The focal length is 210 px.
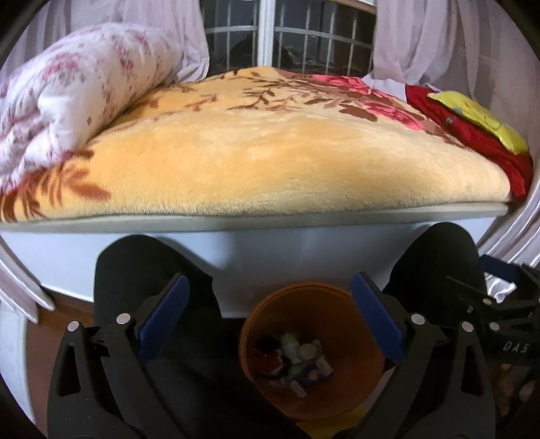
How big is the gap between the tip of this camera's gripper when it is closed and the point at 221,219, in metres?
0.09

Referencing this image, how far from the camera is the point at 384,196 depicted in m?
0.19

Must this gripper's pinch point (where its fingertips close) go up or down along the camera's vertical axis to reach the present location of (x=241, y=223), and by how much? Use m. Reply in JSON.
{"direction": "up", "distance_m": 0.030}

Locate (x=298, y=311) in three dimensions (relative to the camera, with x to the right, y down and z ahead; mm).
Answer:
(59, 205, 426)

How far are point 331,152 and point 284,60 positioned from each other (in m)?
0.82

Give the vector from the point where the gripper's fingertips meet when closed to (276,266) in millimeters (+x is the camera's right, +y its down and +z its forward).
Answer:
(8, 38, 184)

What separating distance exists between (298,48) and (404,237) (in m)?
0.86

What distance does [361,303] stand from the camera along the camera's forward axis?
3.63 inches

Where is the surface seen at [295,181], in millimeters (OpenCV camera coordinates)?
(21, -33, 179)

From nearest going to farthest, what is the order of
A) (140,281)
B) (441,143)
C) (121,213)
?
(140,281) → (121,213) → (441,143)

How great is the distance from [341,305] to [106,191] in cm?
40.2

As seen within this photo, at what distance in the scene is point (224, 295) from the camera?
377 mm

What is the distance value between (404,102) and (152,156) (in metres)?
0.83

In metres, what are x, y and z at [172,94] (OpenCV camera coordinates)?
(-0.236, -0.297, 0.388)

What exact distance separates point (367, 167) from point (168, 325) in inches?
8.00

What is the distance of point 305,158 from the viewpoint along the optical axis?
0.18 m

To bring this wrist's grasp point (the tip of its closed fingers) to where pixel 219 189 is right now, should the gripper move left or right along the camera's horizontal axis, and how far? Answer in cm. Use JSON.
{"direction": "left", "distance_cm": 4.4}

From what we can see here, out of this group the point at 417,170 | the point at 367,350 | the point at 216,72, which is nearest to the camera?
the point at 417,170

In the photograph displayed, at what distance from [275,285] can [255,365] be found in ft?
0.72

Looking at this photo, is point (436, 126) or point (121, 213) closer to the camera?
point (121, 213)

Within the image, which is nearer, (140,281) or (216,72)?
(140,281)

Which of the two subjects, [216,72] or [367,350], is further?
[216,72]

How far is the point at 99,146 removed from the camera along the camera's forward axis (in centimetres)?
17.0

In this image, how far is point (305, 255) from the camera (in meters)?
0.30

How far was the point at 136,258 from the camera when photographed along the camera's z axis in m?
0.16

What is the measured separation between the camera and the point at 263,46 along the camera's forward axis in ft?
1.87

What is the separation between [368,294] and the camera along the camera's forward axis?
86 millimetres
